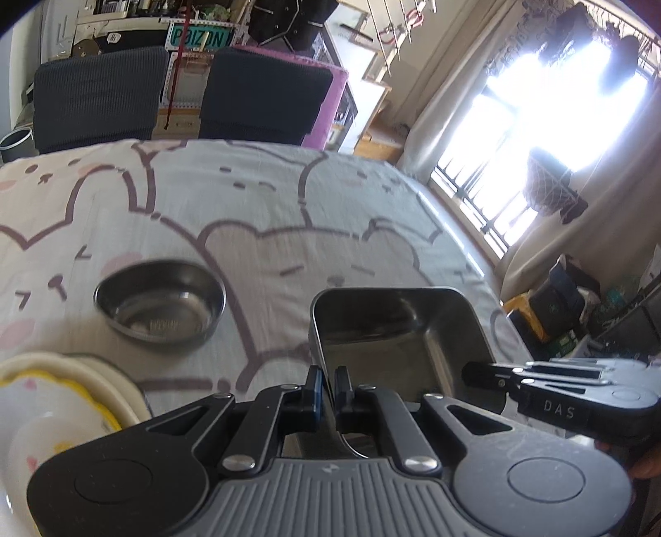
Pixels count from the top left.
Tell me the distance between the camera and the surface at (203, 255). [millimeters] Roughly is fine. Spell it out.
Three hundred twenty-two millimetres.

How far would I have to move to get from the bear-print tablecloth located at (256, 198) to the surface at (119, 375) in a straight line (millimeters)? Roughly is fine. Spell it out. Not visible? Then just say null.
Three hundred nine millimetres.

Who's farther from the camera here, the surface at (177, 69) or the square steel tray? Not visible? Then just say null.
The surface at (177, 69).

From the camera, how far is the round steel bowl (millimeters)? Roughly is fine. Spell it out. Not visible? Then just say null.
Two hundred fifty-eight millimetres.

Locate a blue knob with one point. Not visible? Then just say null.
null

Checking: how far is the surface at (266, 200) from my camera right now (millimeters)? Roughly is fine. Spell it out.
Four hundred eighteen millimetres.

